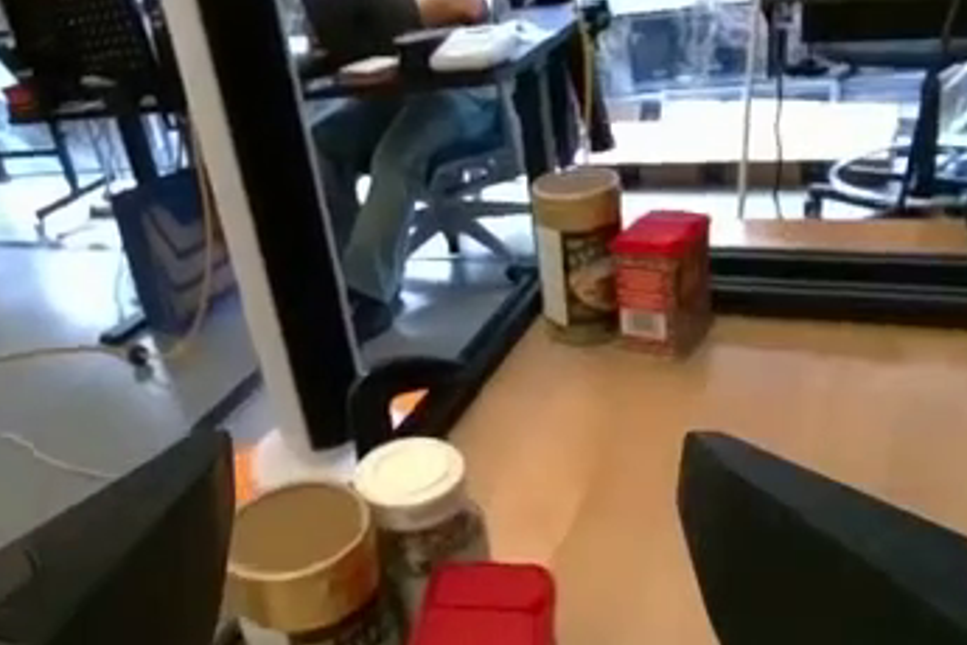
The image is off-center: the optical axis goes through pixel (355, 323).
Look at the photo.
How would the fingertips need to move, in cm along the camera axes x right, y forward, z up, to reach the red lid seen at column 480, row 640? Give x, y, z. (3.3, 20.2, -9.0)
